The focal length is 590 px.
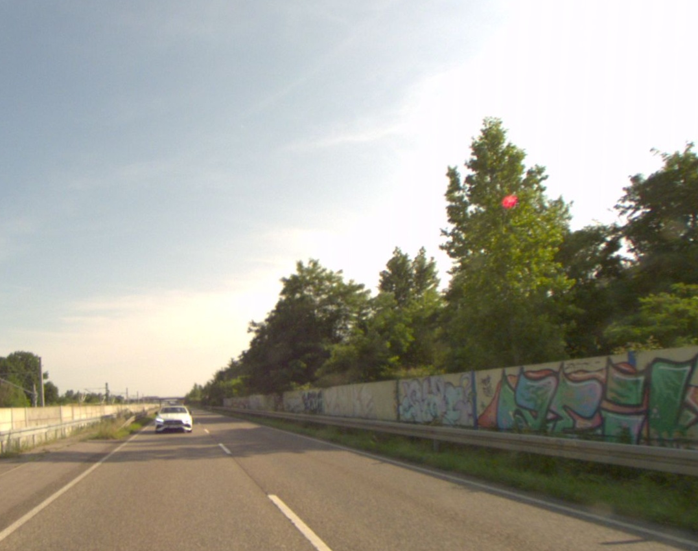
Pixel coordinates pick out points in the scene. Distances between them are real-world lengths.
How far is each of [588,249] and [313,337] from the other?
2222 cm

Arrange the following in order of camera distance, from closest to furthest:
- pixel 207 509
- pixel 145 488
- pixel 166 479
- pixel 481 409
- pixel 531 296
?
pixel 207 509 → pixel 145 488 → pixel 166 479 → pixel 481 409 → pixel 531 296

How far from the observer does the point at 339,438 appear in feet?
67.7

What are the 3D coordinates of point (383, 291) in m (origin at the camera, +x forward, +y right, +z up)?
(52.50, 2.39, -1.41)

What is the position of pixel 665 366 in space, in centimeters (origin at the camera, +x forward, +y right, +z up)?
(1205, 522, -172)

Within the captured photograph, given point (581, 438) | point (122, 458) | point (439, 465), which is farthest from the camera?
point (122, 458)

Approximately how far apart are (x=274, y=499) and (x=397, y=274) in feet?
163

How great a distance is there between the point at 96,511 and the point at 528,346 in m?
20.5

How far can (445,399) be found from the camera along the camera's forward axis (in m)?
20.0

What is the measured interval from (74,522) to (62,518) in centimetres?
35

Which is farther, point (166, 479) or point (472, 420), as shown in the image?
point (472, 420)

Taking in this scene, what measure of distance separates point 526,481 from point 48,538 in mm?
7711

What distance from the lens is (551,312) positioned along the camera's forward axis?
81.8 feet

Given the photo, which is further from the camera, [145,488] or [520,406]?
[520,406]

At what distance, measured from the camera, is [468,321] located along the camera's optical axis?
81.0 feet

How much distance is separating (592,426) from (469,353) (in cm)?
1299

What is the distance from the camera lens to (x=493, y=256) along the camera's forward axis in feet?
86.3

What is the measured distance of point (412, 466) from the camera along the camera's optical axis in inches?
543

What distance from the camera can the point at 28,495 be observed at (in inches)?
361

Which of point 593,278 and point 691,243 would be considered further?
point 593,278

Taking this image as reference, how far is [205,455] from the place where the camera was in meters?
16.4

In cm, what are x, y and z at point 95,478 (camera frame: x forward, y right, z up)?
(1151, -543, -428)

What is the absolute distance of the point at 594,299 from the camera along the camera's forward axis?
33870mm
